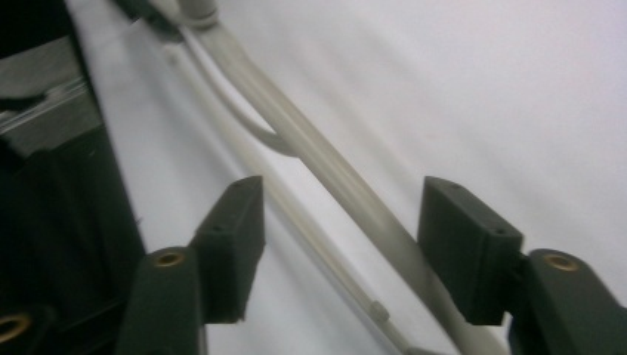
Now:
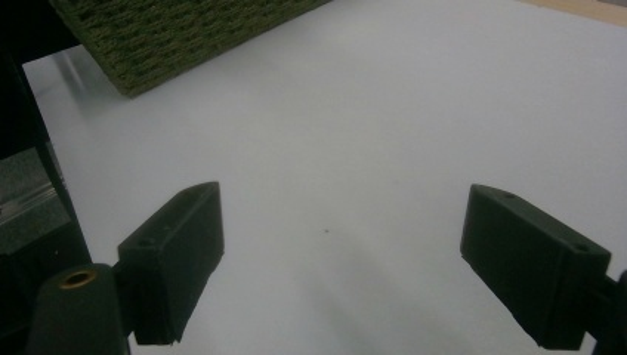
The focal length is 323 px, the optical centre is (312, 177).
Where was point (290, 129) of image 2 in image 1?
[326, 59]
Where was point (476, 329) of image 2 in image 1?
hidden
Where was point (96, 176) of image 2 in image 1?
[126, 88]
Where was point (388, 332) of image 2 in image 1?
[391, 288]
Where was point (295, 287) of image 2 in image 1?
[308, 231]
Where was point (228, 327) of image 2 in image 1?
hidden
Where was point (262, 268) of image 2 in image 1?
[279, 207]
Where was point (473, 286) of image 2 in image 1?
hidden
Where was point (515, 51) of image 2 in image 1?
out of view
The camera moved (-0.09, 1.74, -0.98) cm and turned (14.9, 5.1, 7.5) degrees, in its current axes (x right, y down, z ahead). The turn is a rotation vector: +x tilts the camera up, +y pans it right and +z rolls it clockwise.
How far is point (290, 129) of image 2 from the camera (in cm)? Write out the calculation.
In image 1: (326, 59)
Lens distortion: small
With the camera's turn undone = (326, 59) rotated by (-14.9, -5.1, -7.5) degrees = (288, 149)
Parallax in y = 149 − 129 = 20 px
Pixels from centre = 149 − 177 = -28 px
Depth = (focal length × move down − pixels from centre × move ahead) ÷ parallax = (323 × 1.74 − (-28) × (-0.98)) ÷ 20 = (562.02 − 27.44) ÷ 20 = 534.58 ÷ 20 = 26.7 cm
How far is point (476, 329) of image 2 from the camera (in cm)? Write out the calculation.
In image 1: hidden, so can't triangulate
Depth by eye ≈ 16.2 cm
